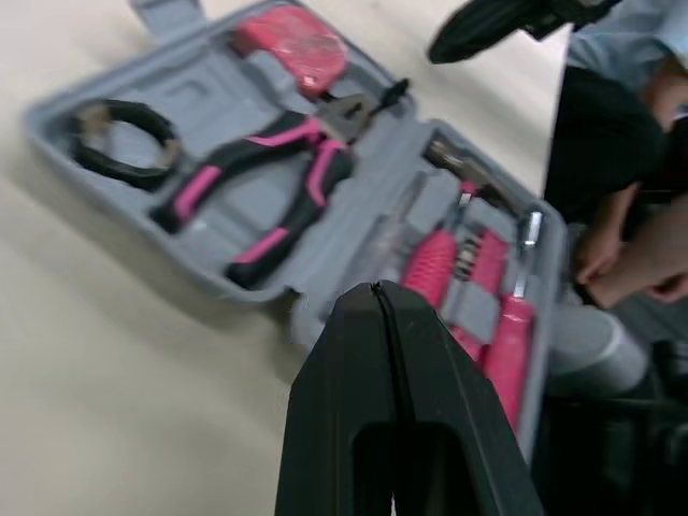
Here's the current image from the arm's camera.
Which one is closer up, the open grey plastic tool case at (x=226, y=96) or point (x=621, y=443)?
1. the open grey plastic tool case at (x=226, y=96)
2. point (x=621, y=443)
1.
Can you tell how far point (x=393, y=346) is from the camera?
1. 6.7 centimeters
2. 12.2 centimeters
1.
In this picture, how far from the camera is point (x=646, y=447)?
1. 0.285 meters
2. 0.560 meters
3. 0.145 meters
1.
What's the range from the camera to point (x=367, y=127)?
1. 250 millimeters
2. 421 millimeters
1.
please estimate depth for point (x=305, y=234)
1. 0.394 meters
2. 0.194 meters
2.
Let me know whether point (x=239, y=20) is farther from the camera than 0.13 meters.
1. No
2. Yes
2.
